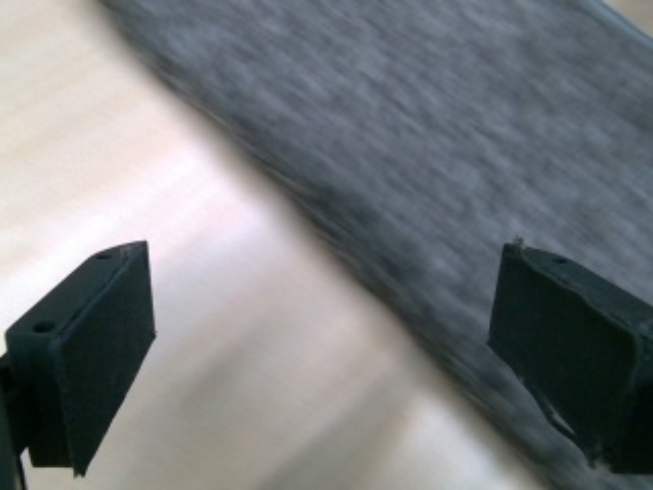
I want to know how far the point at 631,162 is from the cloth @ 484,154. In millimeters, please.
roughly 57 mm
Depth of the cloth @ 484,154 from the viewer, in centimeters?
roughly 16.4 cm
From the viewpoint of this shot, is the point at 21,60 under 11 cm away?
no
